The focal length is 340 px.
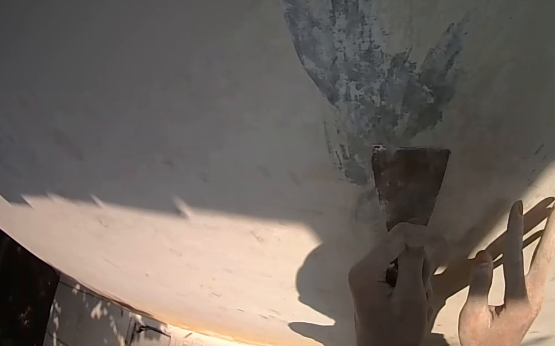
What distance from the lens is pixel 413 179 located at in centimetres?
23.0

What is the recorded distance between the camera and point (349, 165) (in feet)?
0.87

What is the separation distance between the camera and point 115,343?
176.9 cm

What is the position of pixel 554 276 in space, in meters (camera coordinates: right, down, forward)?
(0.350, 0.129, 0.316)

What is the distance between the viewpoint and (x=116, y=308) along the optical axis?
6.210 feet

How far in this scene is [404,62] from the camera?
178 millimetres

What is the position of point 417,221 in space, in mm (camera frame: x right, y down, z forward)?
(100, 34, 229)

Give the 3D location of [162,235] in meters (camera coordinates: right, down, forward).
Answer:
(-0.187, 0.090, 0.514)

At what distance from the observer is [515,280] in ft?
0.68

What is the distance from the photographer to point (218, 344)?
5.232 ft

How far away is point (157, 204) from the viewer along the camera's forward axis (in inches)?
16.07

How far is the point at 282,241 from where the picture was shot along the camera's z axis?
41.3cm
